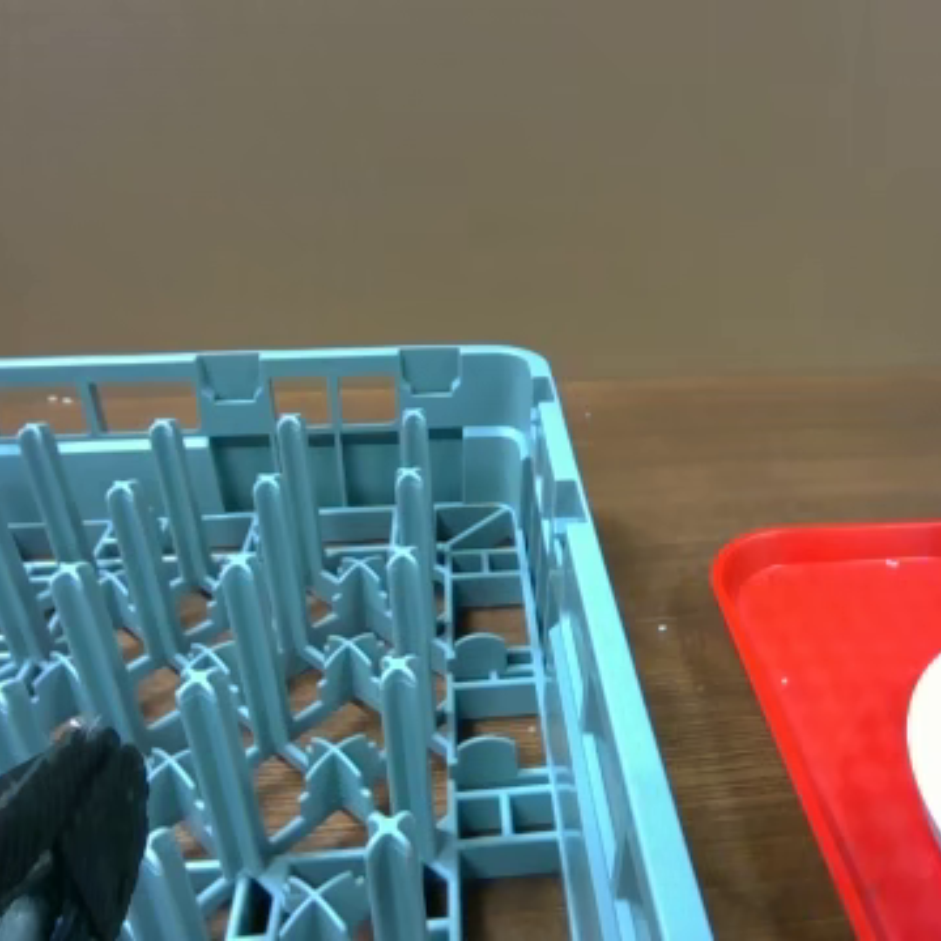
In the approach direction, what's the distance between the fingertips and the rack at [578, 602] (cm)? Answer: about 11.6 centimeters
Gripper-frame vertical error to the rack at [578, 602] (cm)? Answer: down by 5.7 centimeters
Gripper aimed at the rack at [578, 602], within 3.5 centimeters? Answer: nope
